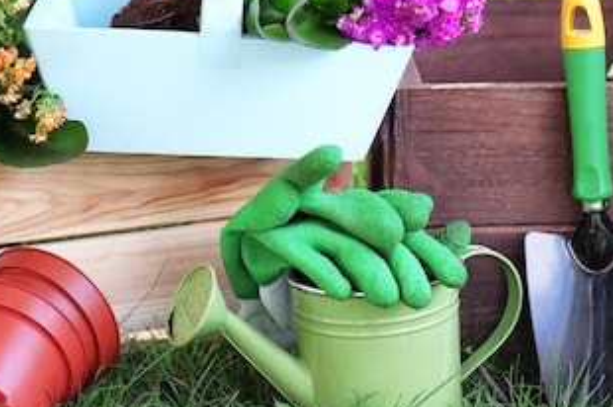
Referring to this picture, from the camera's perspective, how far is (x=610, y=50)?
8.77ft

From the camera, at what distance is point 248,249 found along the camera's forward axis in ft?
6.85

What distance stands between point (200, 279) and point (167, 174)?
0.29m

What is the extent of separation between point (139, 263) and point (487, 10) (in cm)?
80

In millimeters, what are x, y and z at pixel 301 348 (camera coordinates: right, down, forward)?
(-6, 195, 2076)

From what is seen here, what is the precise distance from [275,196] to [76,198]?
0.34 meters

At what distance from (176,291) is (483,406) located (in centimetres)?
45

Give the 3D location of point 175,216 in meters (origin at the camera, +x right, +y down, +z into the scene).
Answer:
(-0.19, 0.02, 2.28)

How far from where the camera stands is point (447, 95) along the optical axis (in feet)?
7.10

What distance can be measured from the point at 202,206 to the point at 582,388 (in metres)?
0.61

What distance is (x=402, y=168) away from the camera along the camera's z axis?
2.19 m

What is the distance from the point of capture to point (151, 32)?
2.05 m

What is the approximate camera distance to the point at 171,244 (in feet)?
7.48

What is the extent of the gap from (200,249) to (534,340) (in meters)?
0.51

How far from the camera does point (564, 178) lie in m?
2.20

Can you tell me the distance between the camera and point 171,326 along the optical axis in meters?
2.03

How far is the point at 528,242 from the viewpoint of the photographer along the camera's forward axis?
2.20 m

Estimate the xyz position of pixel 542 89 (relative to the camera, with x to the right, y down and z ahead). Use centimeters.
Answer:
(34, -16, 217)
